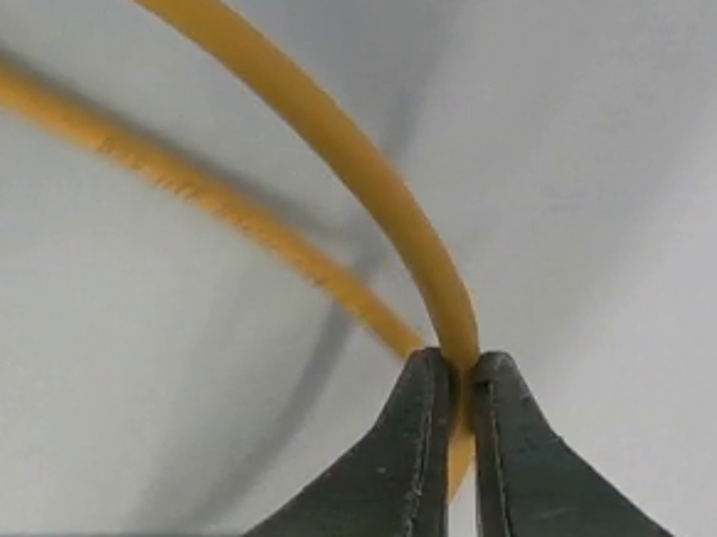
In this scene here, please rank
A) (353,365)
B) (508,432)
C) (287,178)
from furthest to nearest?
(353,365) > (287,178) > (508,432)

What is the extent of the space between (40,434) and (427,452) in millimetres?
116

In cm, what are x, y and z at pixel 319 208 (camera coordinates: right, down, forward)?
(-0.7, -1.1, 18.1)

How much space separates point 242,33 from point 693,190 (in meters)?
0.122

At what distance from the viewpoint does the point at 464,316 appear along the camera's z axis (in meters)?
0.132

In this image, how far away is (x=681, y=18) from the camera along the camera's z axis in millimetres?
174

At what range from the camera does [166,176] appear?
6.61 inches

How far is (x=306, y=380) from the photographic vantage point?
0.201m

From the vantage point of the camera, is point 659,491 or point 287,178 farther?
point 659,491

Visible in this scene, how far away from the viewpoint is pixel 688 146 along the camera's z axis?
0.629ft

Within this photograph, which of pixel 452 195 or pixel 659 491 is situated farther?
pixel 659 491

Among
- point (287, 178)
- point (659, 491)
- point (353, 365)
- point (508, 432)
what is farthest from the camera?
point (659, 491)

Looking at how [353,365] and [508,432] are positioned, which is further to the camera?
[353,365]

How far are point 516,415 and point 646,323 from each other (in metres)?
0.117

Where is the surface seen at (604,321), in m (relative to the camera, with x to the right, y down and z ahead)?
(0.056, 0.012, 0.213)

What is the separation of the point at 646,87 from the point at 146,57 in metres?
0.093

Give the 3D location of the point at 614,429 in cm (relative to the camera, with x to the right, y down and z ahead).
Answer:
(6.3, 4.0, 23.3)

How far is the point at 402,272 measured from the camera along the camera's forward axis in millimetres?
196

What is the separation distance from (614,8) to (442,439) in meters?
0.102

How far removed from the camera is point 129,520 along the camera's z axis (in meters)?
0.212

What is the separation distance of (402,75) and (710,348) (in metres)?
0.109

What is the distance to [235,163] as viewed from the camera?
17.2cm

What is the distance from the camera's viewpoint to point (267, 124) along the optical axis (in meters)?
0.170
